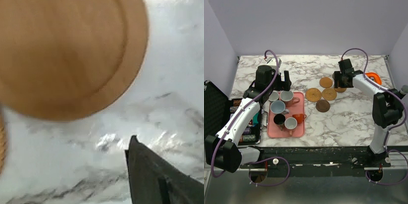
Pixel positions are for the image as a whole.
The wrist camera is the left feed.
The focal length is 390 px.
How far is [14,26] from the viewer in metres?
0.19

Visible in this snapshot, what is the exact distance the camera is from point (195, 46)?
0.21 m

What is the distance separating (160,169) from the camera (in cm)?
11.3

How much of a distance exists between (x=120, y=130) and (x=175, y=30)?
60mm

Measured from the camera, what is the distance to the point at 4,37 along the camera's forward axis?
187mm

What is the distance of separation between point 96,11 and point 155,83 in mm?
50

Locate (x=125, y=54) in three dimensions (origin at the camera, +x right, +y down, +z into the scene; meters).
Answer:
(0.011, -0.024, 0.196)

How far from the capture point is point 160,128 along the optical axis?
21.6cm

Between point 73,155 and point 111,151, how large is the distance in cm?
2.1

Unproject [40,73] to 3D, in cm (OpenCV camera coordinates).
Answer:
(-3.1, -1.4, 19.4)

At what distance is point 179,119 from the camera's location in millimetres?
216

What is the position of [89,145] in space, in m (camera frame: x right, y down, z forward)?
(-0.007, 0.023, 0.213)

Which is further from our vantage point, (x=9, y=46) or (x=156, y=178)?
(x=9, y=46)

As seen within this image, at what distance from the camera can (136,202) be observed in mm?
135

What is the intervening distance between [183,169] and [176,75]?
2.14 inches

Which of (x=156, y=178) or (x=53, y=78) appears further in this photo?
(x=53, y=78)

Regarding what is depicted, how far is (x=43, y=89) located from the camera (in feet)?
0.64

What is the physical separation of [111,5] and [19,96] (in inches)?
2.53

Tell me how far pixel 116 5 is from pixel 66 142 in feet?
0.25

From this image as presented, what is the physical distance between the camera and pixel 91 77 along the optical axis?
19.8 centimetres
